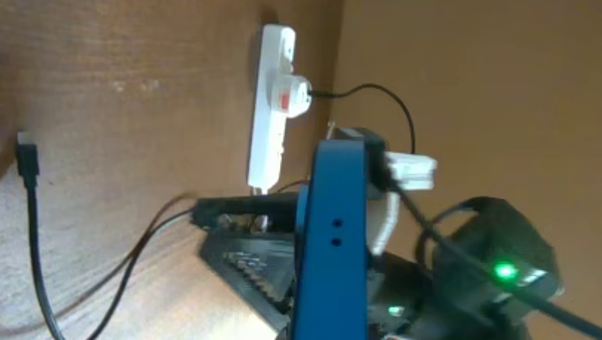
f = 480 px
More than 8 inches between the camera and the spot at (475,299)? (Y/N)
Y
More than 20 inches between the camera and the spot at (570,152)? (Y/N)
Y
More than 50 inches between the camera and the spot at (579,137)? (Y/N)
N
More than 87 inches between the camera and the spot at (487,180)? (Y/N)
N
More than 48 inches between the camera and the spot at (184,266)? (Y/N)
N
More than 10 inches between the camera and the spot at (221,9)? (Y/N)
Y
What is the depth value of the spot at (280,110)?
About 23.2 inches
